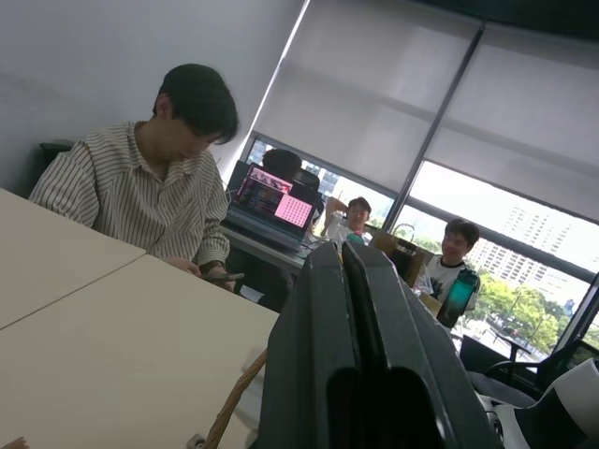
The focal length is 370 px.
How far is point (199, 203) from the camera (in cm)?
106.7
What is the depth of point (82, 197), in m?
0.874
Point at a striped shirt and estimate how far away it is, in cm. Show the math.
Location: (100, 184)
Endpoints: (57, 158), (223, 218)
Span in pixels = sqrt((223 - 57)**2 + (218 - 158)**2) = 177 px
Actual span ~ 46.2 cm
Depth = focal length * actual span / span in pixels = 370 * 46.2 / 177 = 96.6 cm
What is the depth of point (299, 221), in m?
1.562
